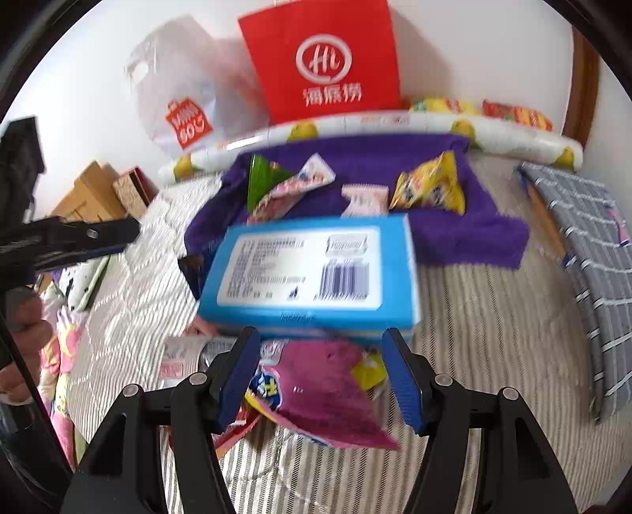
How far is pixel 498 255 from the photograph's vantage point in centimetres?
18.8

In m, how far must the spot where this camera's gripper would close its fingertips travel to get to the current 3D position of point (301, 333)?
0.035

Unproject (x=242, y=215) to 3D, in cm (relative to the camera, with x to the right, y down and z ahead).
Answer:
(-10.1, -7.0, 30.1)

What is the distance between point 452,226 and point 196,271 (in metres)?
0.249

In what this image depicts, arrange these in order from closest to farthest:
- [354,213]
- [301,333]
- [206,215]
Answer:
[301,333] < [354,213] < [206,215]

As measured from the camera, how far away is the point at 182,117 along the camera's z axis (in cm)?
33.4

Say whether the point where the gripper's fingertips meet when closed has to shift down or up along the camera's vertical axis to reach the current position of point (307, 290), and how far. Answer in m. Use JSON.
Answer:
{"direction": "up", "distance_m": 0.023}

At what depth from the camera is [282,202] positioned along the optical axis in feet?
0.908

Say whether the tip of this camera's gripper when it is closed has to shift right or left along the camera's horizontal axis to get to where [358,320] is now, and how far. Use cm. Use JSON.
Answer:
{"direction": "right", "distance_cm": 2.1}

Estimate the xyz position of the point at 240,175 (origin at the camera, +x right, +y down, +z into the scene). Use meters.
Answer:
(-0.115, -0.134, 0.318)

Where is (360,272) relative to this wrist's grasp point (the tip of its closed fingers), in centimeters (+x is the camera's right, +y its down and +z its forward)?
(2.4, -3.5, 2.3)

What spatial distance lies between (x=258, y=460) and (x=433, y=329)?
174mm

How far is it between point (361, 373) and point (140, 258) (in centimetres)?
37.2

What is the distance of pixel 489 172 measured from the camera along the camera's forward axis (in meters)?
0.279

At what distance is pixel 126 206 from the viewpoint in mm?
673

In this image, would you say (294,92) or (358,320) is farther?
(294,92)

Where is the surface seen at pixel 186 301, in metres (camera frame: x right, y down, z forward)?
(-0.152, 0.037, 0.245)

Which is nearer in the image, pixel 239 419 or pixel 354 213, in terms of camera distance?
pixel 239 419

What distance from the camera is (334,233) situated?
0.175m

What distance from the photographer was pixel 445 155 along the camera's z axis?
199 mm

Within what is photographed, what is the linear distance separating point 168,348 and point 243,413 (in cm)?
6.8

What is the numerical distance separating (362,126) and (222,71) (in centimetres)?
26.6

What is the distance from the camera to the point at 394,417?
0.144m

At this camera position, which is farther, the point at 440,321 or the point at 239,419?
the point at 440,321

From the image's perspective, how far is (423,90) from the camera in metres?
0.360

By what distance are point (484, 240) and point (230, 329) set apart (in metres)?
0.224

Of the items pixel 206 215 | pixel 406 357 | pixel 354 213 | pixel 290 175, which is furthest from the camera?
pixel 290 175
